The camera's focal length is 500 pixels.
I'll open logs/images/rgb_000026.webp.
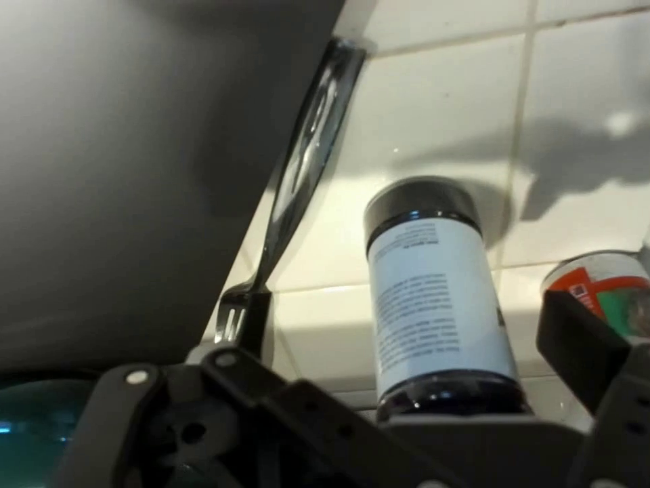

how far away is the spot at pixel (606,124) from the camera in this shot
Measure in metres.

approx. 0.171 m

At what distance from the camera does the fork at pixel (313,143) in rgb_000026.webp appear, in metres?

approx. 0.170 m

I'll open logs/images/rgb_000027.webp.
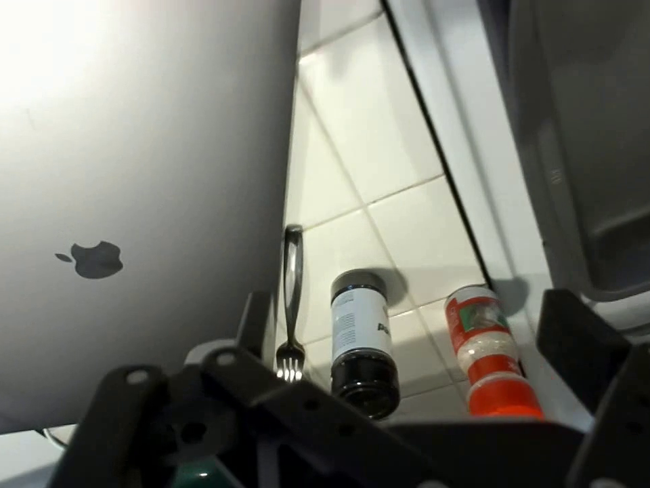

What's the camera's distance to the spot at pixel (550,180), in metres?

approx. 0.261 m

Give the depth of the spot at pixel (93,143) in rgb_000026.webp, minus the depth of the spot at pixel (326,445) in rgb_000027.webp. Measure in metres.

0.056 m

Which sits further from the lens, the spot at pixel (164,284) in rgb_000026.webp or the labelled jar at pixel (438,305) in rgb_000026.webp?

the spot at pixel (164,284) in rgb_000026.webp

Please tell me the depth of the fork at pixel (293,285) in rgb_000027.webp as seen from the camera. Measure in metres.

approx. 0.395 m

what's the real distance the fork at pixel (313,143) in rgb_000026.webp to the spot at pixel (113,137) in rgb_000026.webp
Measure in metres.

approx. 0.064 m

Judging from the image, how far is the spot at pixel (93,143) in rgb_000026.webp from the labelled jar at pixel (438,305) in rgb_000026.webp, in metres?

approx. 0.114 m

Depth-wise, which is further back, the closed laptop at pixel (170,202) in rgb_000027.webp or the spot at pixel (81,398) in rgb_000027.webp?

the spot at pixel (81,398) in rgb_000027.webp

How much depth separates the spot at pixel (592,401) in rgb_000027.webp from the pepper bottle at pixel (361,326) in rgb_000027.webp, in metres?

approx. 0.222 m

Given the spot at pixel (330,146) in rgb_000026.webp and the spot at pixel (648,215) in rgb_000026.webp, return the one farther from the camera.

the spot at pixel (648,215) in rgb_000026.webp

